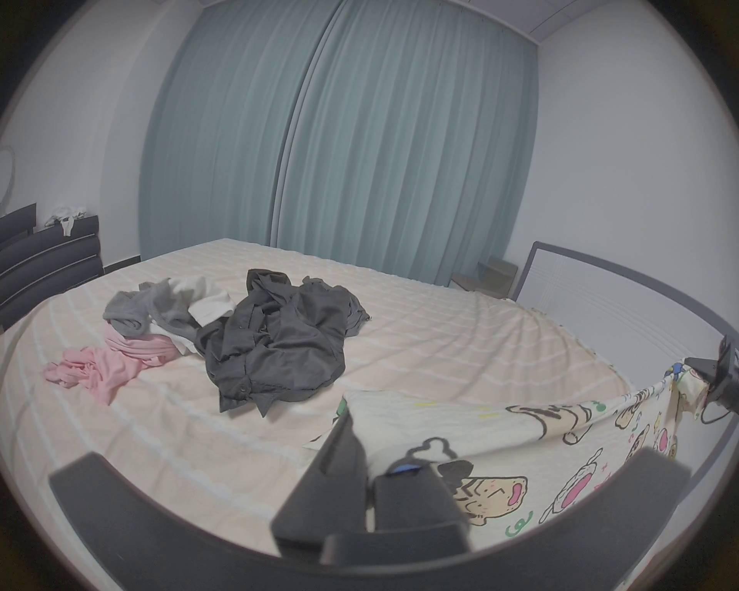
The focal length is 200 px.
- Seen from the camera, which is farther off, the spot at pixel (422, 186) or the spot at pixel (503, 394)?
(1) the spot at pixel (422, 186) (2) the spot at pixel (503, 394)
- (1)
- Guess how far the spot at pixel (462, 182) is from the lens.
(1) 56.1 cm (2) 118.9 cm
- (2)
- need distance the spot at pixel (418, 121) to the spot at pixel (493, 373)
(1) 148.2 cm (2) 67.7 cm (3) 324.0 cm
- (1)
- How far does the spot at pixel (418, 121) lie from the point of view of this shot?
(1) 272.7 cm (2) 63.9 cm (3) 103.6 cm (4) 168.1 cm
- (3)
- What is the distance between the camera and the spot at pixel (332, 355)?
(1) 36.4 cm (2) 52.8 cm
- (1)
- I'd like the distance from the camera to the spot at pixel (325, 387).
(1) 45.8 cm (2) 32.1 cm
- (2)
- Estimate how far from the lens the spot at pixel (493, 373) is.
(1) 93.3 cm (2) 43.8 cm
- (2)
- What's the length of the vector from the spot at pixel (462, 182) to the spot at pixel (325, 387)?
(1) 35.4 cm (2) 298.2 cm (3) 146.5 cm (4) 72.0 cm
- (3)
